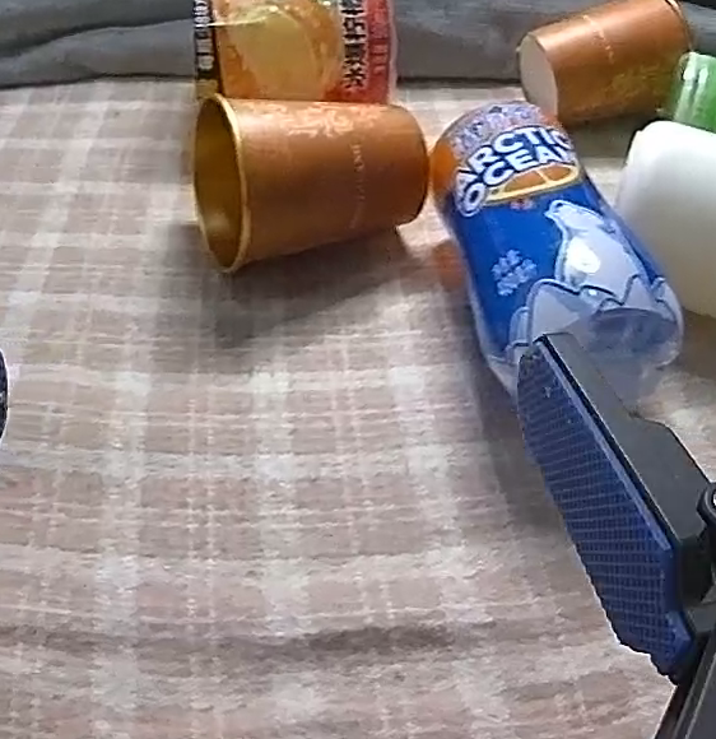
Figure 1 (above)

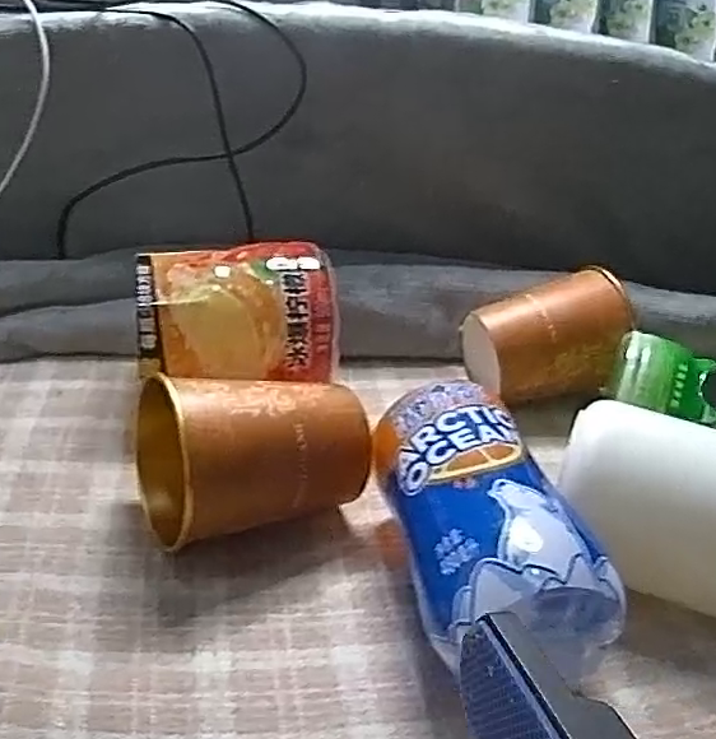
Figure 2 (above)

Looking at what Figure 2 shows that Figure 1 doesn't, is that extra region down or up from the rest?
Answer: Up.
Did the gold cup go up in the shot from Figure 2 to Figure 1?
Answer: Yes.
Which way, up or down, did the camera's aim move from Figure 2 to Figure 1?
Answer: Down.
